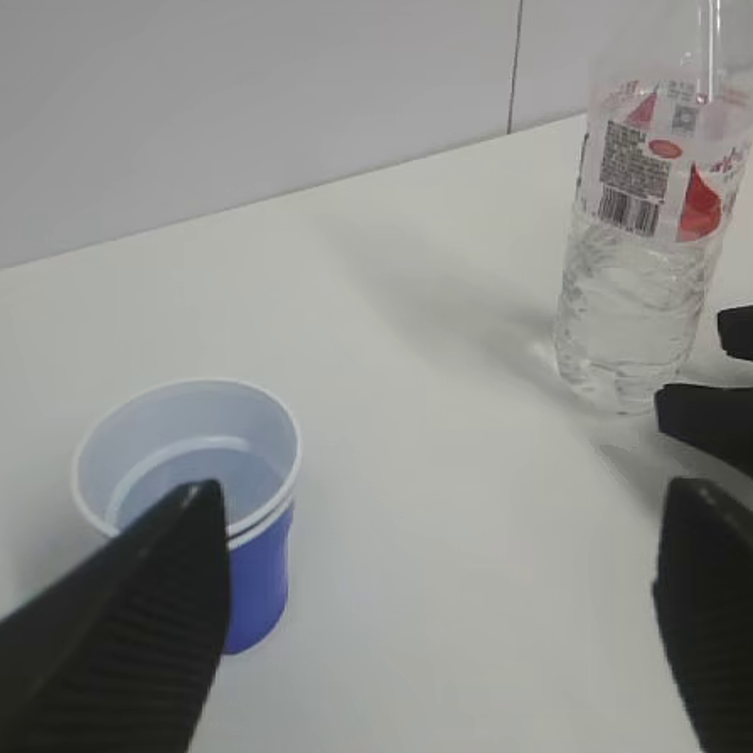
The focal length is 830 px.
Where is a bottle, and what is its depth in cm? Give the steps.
Pixel: (679, 91)
Edges: (584, 149), (737, 195)
Apparent size = √((737 − 584)² + (195 − 149)²) = 160 px
Physical size ≈ 6.5 cm
Distance from the camera = focal length × physical size ÷ apparent size = 830 × 6.5 ÷ 160 = 33.7 cm
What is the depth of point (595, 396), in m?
0.413
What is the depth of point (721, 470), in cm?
38.3
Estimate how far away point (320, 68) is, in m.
0.516
